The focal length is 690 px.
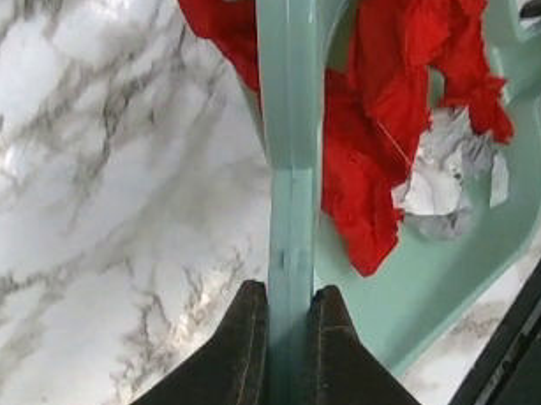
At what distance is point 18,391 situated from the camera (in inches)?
15.72

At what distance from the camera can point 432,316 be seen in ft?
0.904

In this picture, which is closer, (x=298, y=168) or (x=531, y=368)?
(x=298, y=168)

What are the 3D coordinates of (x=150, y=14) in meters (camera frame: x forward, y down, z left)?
(0.404, -0.108, 0.068)

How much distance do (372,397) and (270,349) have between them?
0.031 meters

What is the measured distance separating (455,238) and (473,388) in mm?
253

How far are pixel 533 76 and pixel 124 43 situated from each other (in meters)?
0.227

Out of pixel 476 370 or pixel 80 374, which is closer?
pixel 80 374

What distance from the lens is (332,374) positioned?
3.64 inches

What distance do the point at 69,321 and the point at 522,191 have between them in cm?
26.1

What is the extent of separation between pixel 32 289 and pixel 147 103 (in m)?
0.124

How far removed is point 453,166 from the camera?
28.7 centimetres

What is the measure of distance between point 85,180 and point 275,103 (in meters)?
0.299

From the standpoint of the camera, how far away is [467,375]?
0.495 metres

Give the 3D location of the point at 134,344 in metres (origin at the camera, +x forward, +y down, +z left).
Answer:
(0.417, 0.085, 0.080)

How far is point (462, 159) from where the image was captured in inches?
11.40

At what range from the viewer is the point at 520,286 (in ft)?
1.641

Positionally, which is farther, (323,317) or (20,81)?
(20,81)

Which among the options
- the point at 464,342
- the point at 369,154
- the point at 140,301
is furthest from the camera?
the point at 464,342

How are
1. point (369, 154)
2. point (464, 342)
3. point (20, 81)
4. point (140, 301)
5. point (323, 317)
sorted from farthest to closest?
point (464, 342) → point (140, 301) → point (20, 81) → point (369, 154) → point (323, 317)

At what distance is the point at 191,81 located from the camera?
0.414m

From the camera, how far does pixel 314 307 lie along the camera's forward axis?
0.122m

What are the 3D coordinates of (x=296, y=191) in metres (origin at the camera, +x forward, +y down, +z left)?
(0.126, -0.002, -0.005)
